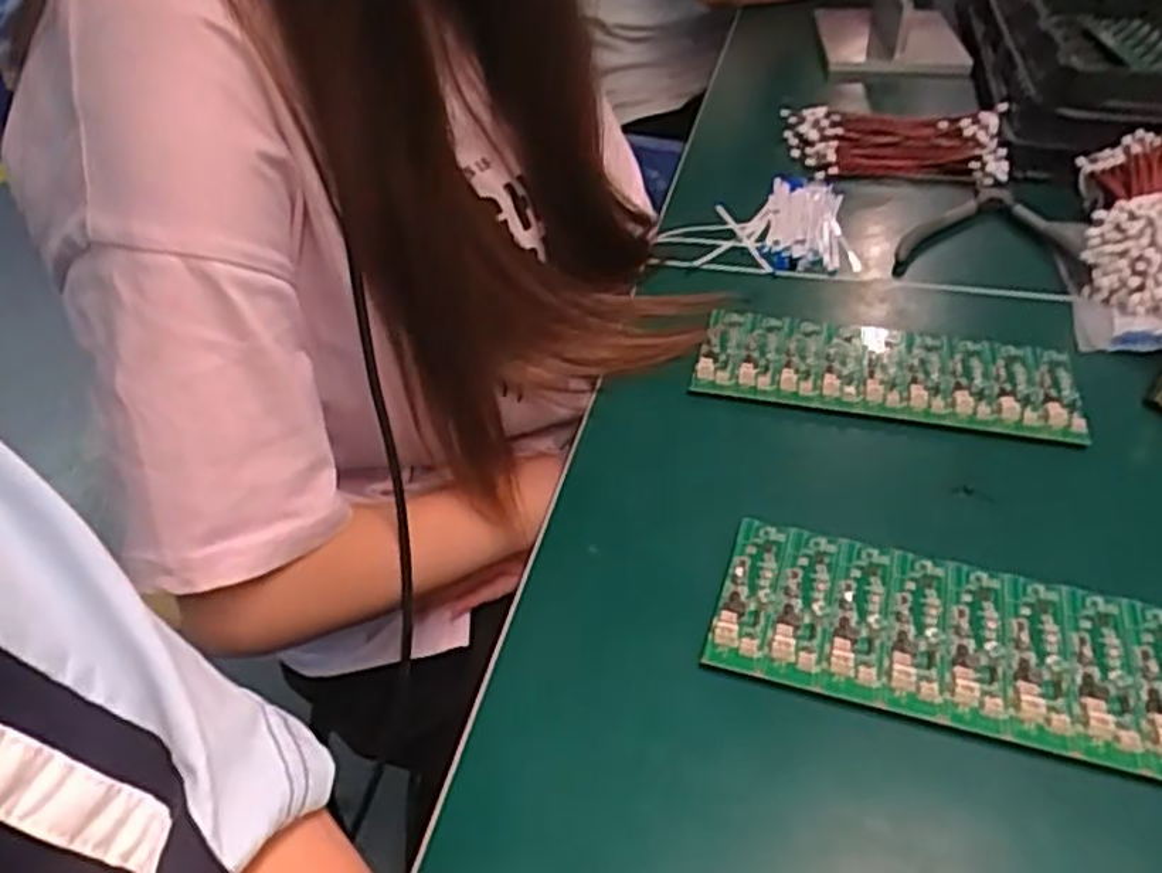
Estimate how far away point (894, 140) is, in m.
0.714
